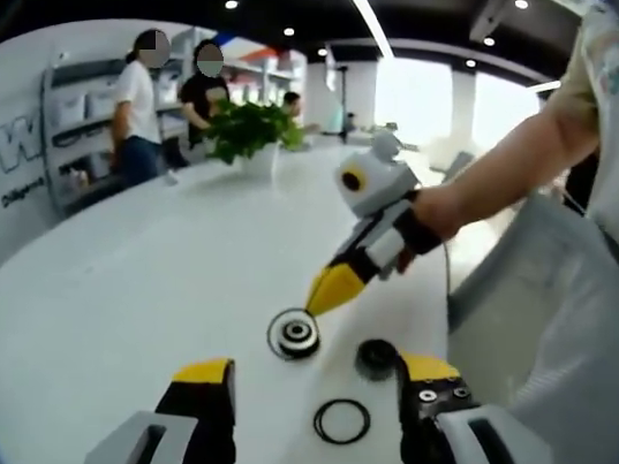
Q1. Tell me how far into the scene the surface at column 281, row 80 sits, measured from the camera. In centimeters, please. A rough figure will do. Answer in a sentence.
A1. From the viewpoint of this photo, the surface at column 281, row 80 is 353 cm away.

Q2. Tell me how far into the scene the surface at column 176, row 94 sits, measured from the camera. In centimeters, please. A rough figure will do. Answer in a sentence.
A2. From the viewpoint of this photo, the surface at column 176, row 94 is 194 cm away.

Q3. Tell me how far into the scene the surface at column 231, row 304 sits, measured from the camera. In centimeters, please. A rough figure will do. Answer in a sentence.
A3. From the viewpoint of this photo, the surface at column 231, row 304 is 29 cm away.

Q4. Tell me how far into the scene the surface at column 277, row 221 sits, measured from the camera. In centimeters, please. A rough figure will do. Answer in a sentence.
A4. From the viewpoint of this photo, the surface at column 277, row 221 is 52 cm away.

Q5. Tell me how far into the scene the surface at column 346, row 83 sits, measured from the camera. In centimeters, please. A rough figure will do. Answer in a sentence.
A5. From the viewpoint of this photo, the surface at column 346, row 83 is 454 cm away.

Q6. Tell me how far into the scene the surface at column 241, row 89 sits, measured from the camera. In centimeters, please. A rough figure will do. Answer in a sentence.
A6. From the viewpoint of this photo, the surface at column 241, row 89 is 292 cm away.

